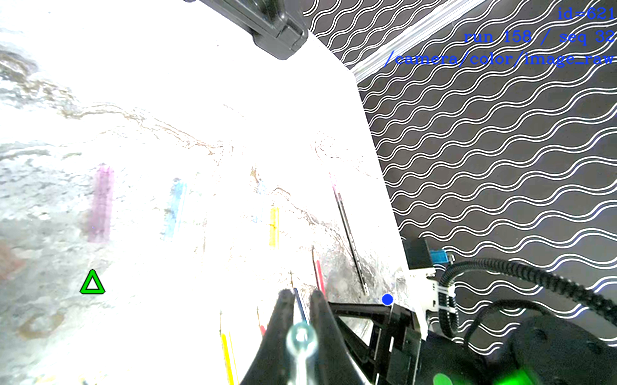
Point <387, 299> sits 41.9cm from the camera.
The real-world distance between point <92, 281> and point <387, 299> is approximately 43.9cm.
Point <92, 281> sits 12.8cm from the camera.
